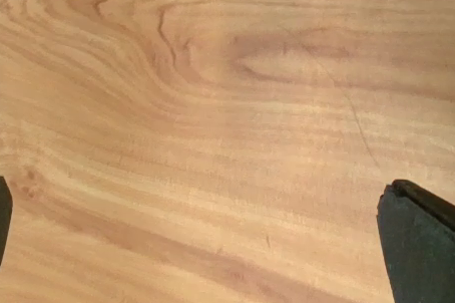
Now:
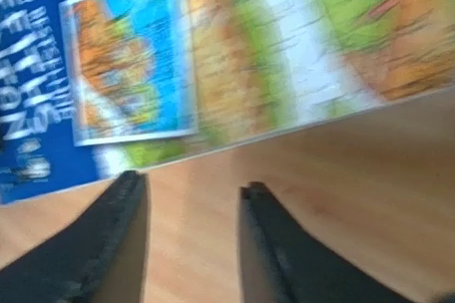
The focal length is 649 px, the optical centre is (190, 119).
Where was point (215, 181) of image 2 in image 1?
out of view
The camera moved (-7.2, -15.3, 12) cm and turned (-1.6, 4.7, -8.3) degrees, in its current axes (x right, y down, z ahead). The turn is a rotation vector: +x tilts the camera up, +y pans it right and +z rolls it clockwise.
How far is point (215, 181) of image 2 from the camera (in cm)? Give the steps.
In image 1: out of view, so can't triangulate
Estimated depth ≈ 17.5 cm
